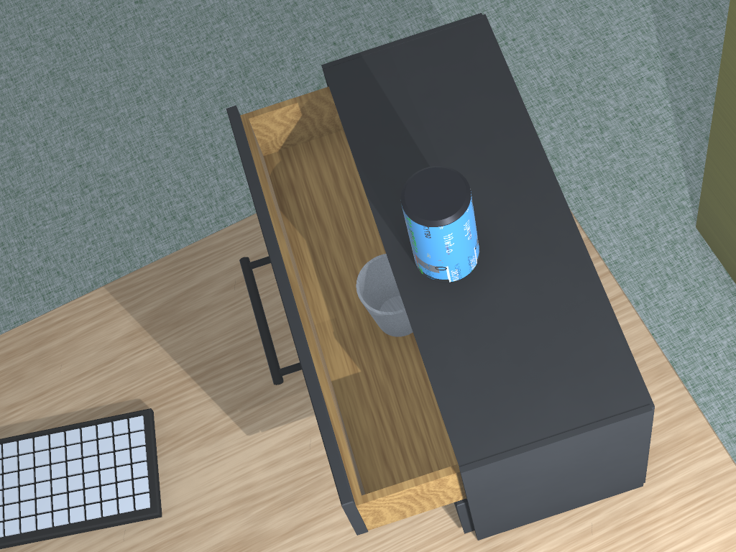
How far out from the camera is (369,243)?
147.7 cm

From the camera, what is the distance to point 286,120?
1.505 m

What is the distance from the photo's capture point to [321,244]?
1.485 metres

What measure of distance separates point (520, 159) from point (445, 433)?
294mm

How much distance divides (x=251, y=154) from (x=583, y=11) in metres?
1.265

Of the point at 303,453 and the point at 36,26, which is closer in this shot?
the point at 303,453

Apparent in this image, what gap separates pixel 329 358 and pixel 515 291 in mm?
230

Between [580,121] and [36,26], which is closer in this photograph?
[580,121]

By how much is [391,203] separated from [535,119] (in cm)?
112.7

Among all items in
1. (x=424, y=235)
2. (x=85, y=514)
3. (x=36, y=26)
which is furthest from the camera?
(x=36, y=26)

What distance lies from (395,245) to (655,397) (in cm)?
35.6

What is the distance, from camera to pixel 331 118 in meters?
1.527

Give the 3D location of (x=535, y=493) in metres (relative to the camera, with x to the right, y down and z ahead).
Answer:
(0.170, 0.221, 1.341)

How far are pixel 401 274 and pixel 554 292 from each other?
0.507 ft

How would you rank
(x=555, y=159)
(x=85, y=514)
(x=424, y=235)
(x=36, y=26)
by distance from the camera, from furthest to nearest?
(x=36, y=26)
(x=555, y=159)
(x=85, y=514)
(x=424, y=235)

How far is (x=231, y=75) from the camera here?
2.592m

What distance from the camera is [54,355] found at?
1.603m

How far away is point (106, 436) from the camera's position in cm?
152.7

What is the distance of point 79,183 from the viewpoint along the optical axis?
2.525 meters

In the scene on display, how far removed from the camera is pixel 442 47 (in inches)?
57.35

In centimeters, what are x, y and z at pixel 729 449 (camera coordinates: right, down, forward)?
(57.7, 27.7, 210.4)

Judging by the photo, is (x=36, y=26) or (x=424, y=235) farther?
(x=36, y=26)

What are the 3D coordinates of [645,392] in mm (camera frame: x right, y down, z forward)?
(260, 109, 1239)
